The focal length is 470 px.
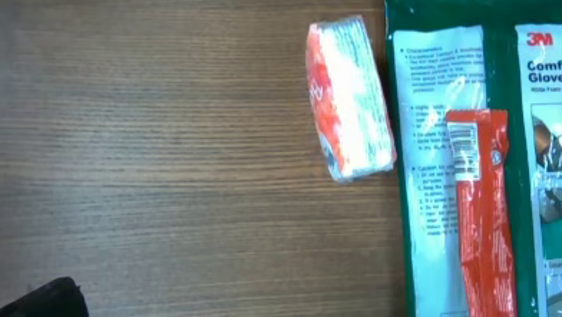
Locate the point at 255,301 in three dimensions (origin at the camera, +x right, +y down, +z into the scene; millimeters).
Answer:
(-13, 77, 255)

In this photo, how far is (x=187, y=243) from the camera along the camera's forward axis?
25.7 centimetres

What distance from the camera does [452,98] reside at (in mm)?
248

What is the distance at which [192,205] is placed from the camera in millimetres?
258

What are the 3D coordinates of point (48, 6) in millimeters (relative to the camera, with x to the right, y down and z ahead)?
(-126, -83, 263)

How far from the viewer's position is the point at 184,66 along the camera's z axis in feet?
0.858

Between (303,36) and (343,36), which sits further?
(303,36)

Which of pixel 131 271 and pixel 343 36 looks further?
pixel 131 271

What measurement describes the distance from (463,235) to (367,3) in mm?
141

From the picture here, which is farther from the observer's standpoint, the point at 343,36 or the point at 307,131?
the point at 307,131

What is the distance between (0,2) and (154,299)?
0.179 meters

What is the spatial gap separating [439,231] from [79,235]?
18.9 centimetres

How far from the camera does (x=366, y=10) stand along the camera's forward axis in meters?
0.264

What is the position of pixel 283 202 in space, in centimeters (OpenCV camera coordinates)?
(0.2, 2.4, 25.8)

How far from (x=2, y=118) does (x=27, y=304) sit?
207 mm

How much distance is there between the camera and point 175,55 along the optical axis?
0.858 ft

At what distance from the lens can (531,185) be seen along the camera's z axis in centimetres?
24.1

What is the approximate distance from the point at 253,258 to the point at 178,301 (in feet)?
0.146

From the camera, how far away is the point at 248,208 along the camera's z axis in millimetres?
258

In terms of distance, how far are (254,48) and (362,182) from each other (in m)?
0.097

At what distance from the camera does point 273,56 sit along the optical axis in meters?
0.262
